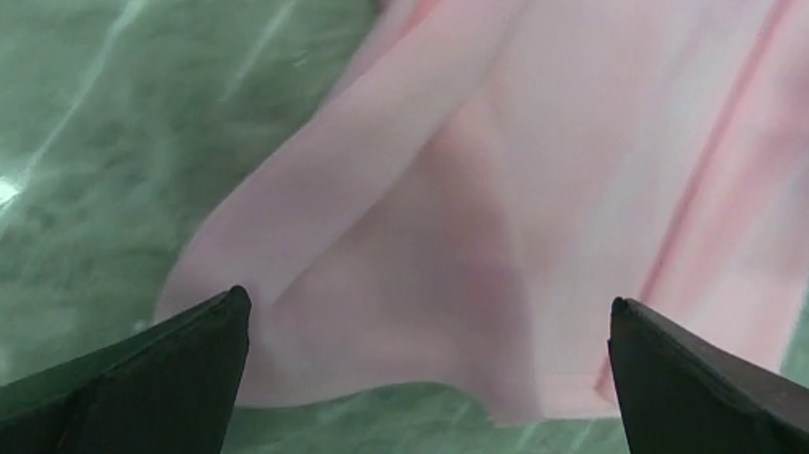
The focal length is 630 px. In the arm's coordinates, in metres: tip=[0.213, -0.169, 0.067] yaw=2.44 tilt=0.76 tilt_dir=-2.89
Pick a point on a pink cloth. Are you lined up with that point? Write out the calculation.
Pink cloth: at (609, 92)
Going straight down, the gripper lands at: (345, 243)
Gap right in the picture ≈ 0.100 m
Gap up in the picture ≈ 0.046 m
Picture right, in the arm's axes = (cos(yaw), sin(yaw)) = (cos(2.44), sin(2.44)) = (-0.764, 0.645)
Picture up, in the arm's axes = (-sin(yaw), cos(yaw)) = (-0.645, -0.764)
Move = gap right × picture right + gap up × picture up = 0.100 × (-0.764, 0.645) + 0.046 × (-0.645, -0.764) = (-0.106, 0.029) m
New position = tip + move = (0.213, -0.169) + (-0.106, 0.029) = (0.107, -0.140) m
Distance to move = √((-0.106)² + 0.029²) = 0.110 m
Lined up (within 0.02 m)? 0.110 ≥ 0.02, so no
